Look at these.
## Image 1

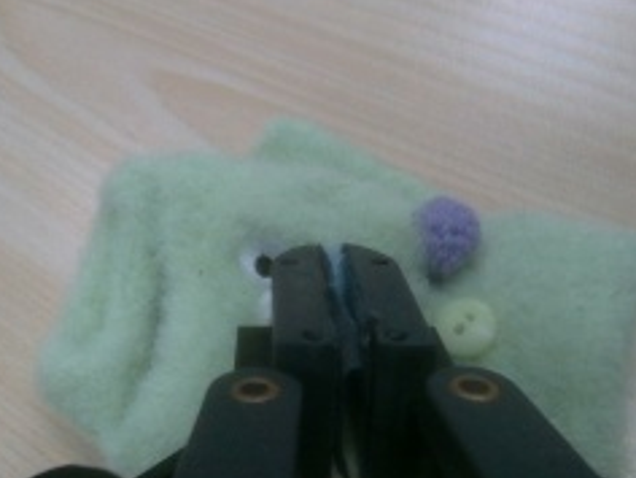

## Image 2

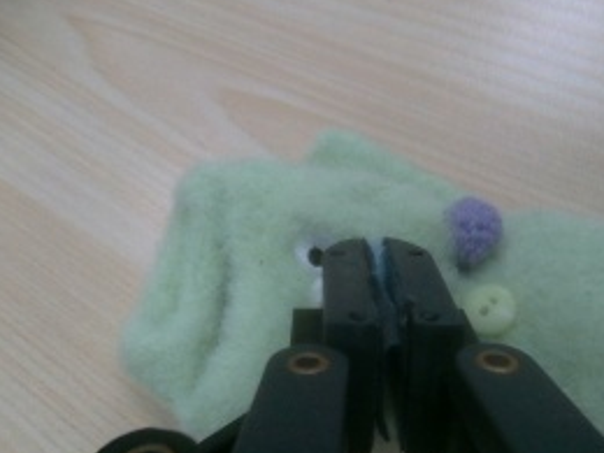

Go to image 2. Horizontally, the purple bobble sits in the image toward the right.
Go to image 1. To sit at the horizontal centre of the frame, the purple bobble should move left.
